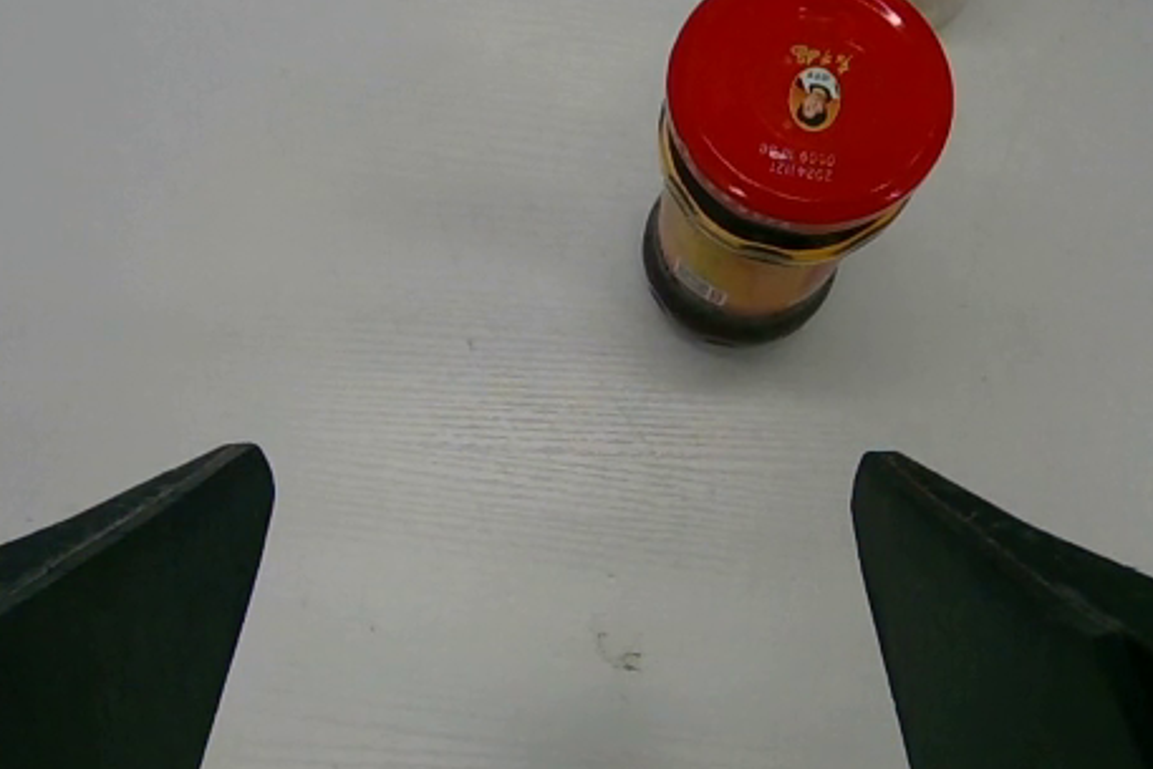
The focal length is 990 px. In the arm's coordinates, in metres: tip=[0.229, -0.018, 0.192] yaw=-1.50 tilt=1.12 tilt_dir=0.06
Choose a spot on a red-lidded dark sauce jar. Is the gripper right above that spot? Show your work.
Red-lidded dark sauce jar: pixel (806, 97)
Going straight down, the gripper lands at: (575, 539)
Offset right in the picture ≈ 0.051 m
Offset up in the picture ≈ 0.089 m
Picture right, in the arm's axes = (cos(yaw), sin(yaw)) = (cos(-1.50), sin(-1.50)) = (0.071, -0.997)
Picture up, in the arm's axes = (-sin(yaw), cos(yaw)) = (0.997, 0.071)
Move = offset right × picture right + offset up × picture up = 0.051 × (0.071, -0.997) + 0.089 × (0.997, 0.071) = (0.092, -0.045) m
Target = tip + move = (0.229, -0.018) + (0.092, -0.045) = (0.321, -0.063) m
Distance to move = √(0.092² + (-0.045)²) = 0.102 m
Lined up (within 0.02 m)? 0.102 ≥ 0.02, so no
